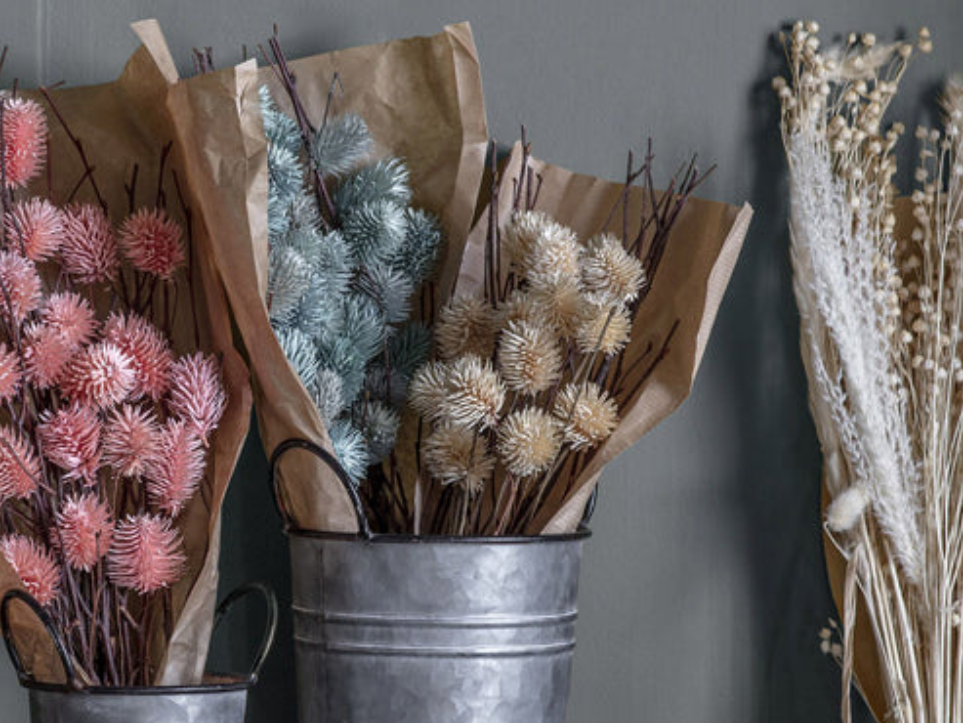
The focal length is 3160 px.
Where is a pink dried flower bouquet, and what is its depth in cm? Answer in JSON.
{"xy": [40, 358], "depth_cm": 175.2}
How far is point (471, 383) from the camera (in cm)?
172.9
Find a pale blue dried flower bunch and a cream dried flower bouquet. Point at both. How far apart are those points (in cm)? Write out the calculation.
Pale blue dried flower bunch: pixel (342, 268), depth ≈ 178.1 cm
Cream dried flower bouquet: pixel (942, 454), depth ≈ 180.2 cm
Difference across the image ≈ 35.9 cm
Depth difference = 180.2 - 178.1 = 2.1 cm
Total distance = sqrt(difference across the image^2 + depth difference^2) = sqrt(35.9^2 + 2.1^2) = 36.0 cm
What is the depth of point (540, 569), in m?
1.727
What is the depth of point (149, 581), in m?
1.741
